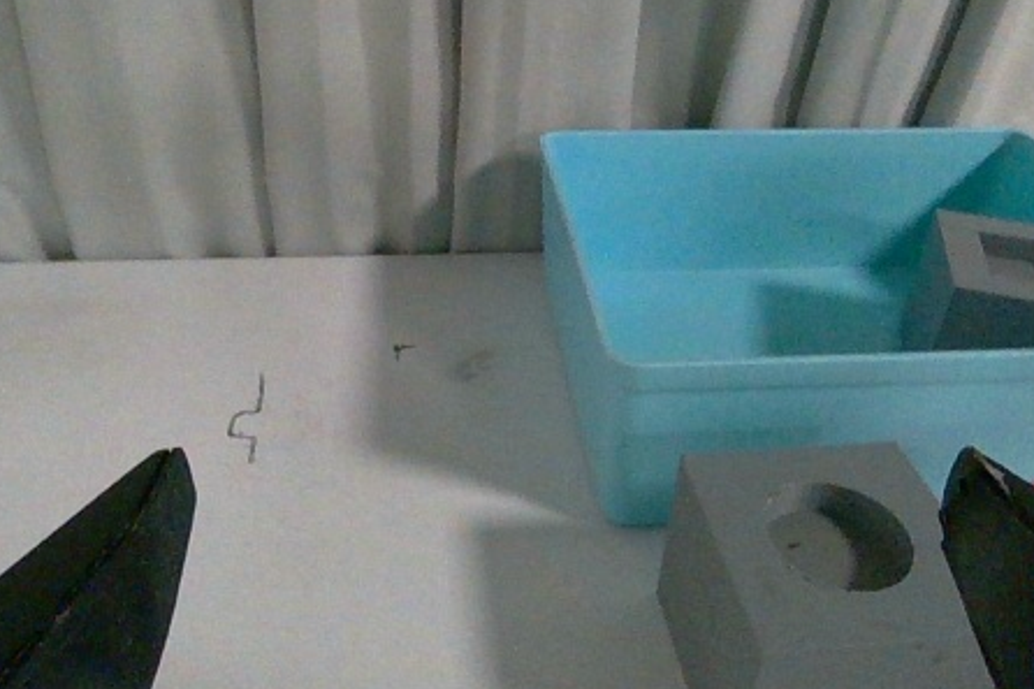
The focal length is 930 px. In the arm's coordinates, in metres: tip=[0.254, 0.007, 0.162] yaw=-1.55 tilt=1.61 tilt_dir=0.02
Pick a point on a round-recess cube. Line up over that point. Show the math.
Round-recess cube: pixel (828, 648)
Going straight down, the gripper lands: below the image
Offset right in the image ≈ 0.108 m
Offset up in the image ≈ 0.115 m
Image right, in the arm's axes = (cos(yaw), sin(yaw)) = (cos(-1.55), sin(-1.55)) = (0.021, -1.000)
Image up, in the arm's axes = (-sin(yaw), cos(yaw)) = (1.000, 0.021)
Move = offset right × image right + offset up × image up = 0.108 × (0.021, -1.000) + 0.115 × (1.000, 0.021) = (0.117, -0.106) m
New position = tip + move = (0.254, 0.007) + (0.117, -0.106) = (0.371, -0.099) m
Distance to move = √(0.117² + (-0.106)²) = 0.158 m
Lined up before the move (within 0.02 m)? 0.158 ≥ 0.02, so no
